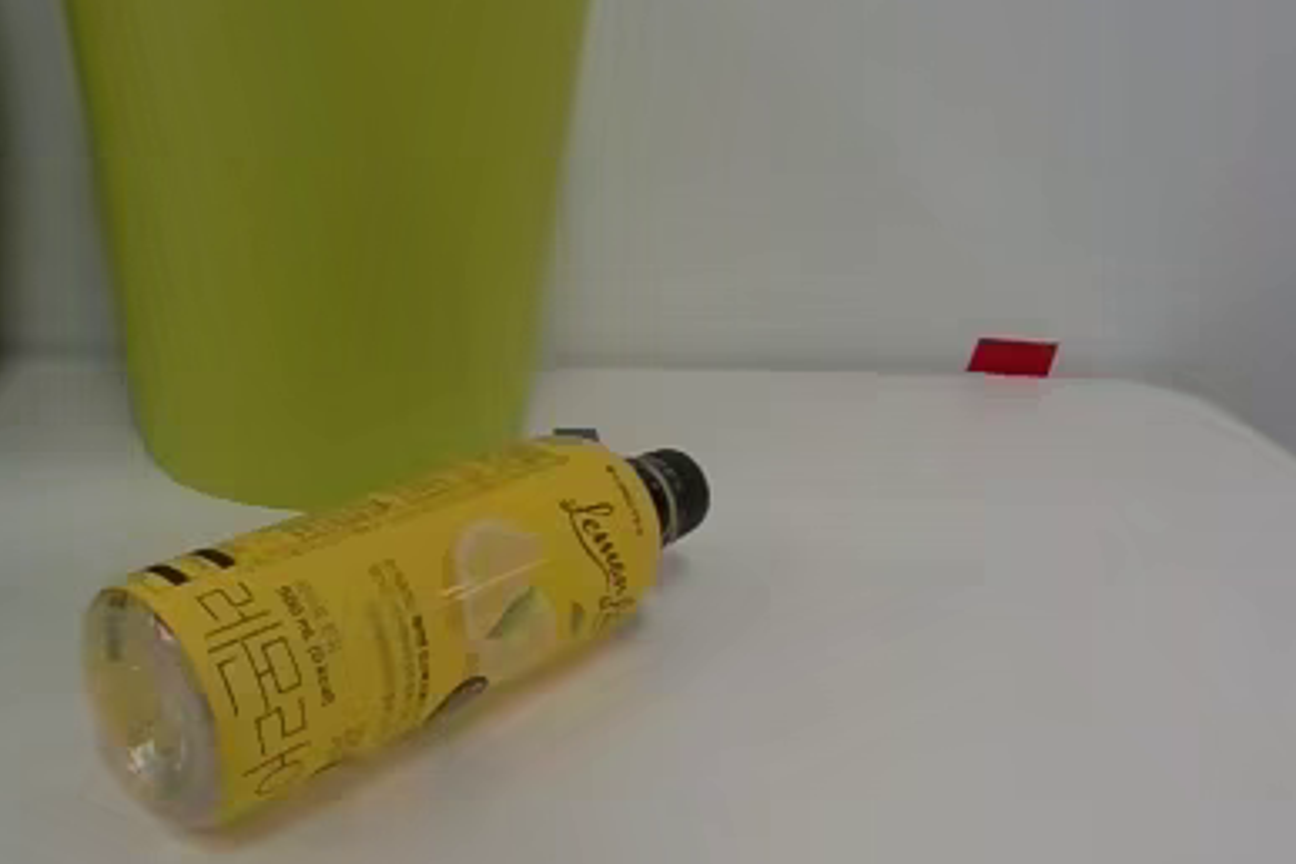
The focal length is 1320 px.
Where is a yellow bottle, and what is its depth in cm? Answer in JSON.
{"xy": [249, 671], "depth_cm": 29.5}
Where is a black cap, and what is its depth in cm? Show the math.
Location: (678, 493)
Edge pixels: (659, 450), (692, 527)
Apparent span = sqrt((692 - 659)**2 + (527 - 450)**2) = 84 px
Real span ~ 2.7 cm
Distance from the camera = focal length * real span / apparent span = 1320 * 2.7 / 84 = 42.4 cm
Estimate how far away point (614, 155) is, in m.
0.602
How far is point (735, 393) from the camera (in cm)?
62.7
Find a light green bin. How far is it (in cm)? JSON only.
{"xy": [326, 122], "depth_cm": 41.2}
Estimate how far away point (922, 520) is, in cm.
50.9
